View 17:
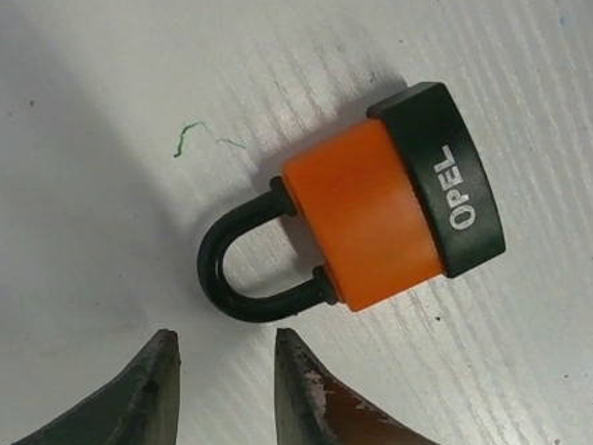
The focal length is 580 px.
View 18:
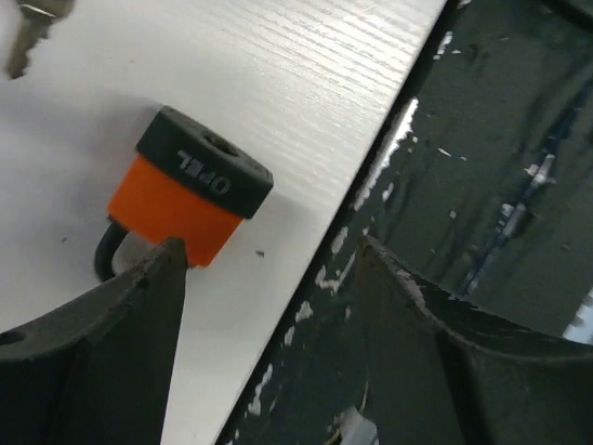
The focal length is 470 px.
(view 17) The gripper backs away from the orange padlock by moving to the left.
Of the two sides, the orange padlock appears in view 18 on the left.
